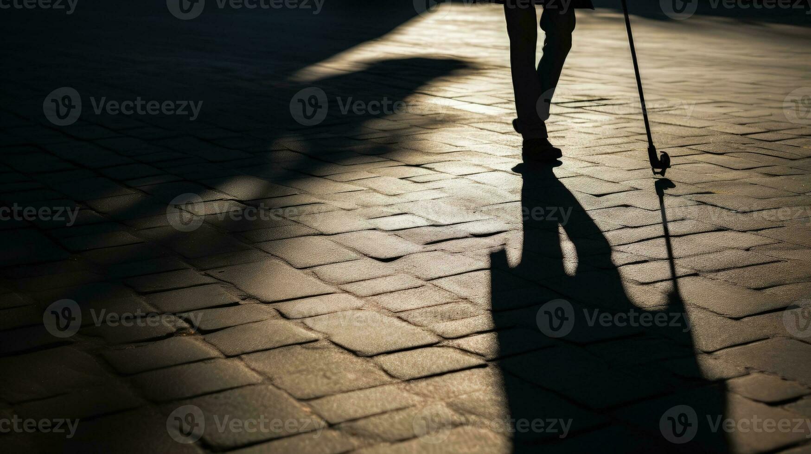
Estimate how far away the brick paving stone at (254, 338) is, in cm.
273.8
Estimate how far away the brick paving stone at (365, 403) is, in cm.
232.6
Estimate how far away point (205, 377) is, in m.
2.455
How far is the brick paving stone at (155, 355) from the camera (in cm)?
260.9
